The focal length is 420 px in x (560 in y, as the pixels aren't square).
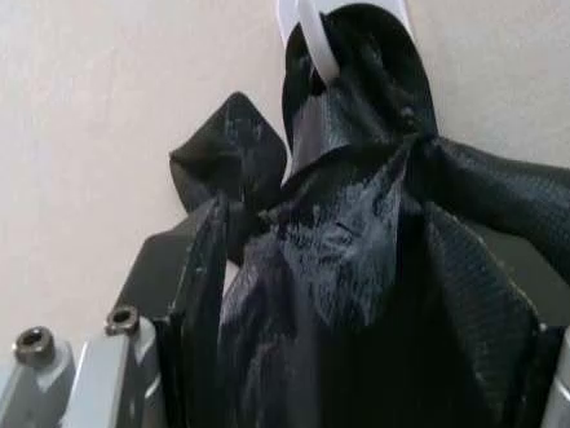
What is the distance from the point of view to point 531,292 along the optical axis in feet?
0.246

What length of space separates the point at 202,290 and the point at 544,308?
0.062 m

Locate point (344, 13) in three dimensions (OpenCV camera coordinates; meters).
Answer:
(0.019, -0.047, 0.134)

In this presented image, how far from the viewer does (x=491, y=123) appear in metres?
0.148

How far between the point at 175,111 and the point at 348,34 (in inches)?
4.73

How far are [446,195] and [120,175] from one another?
0.188 m

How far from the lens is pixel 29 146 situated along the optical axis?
0.281 m

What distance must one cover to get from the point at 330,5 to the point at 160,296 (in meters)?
0.130

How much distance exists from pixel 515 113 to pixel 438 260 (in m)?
0.069

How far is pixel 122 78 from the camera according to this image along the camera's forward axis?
236 mm

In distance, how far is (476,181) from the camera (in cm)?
10.5

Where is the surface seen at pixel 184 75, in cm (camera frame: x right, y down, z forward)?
(-5.2, -5.3, 21.6)

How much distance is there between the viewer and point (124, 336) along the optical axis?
0.217 ft

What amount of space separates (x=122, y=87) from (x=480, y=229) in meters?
0.202

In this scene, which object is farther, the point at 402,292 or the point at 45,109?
the point at 45,109

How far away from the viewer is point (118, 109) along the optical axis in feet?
0.783

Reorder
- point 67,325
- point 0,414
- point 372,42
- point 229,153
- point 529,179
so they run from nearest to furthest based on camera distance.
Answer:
1. point 0,414
2. point 529,179
3. point 372,42
4. point 229,153
5. point 67,325

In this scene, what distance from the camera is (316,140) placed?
126mm

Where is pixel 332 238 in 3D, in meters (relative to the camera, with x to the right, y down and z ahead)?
(0.013, 0.005, 0.115)

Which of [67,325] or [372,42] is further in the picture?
[67,325]

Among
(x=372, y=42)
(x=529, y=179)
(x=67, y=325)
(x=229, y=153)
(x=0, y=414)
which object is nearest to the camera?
(x=0, y=414)

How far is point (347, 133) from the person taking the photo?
12.2 cm
